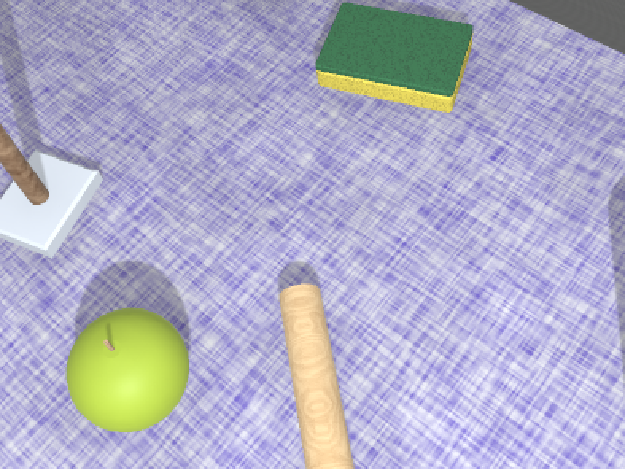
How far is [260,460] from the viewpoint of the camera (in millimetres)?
461

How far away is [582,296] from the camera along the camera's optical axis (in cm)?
48.6

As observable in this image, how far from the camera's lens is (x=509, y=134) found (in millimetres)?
544

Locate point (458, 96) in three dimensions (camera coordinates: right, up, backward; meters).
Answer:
(0.102, 0.097, -0.563)

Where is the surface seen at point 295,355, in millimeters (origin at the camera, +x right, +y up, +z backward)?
(-10, -66, -463)

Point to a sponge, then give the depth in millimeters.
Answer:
(395,56), 554 millimeters

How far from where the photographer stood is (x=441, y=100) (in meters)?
0.546

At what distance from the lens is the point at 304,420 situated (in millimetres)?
446

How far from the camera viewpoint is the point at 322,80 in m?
0.570

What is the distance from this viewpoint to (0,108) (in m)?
0.600

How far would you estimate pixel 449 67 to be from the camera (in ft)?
1.787

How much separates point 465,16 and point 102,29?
0.282 m
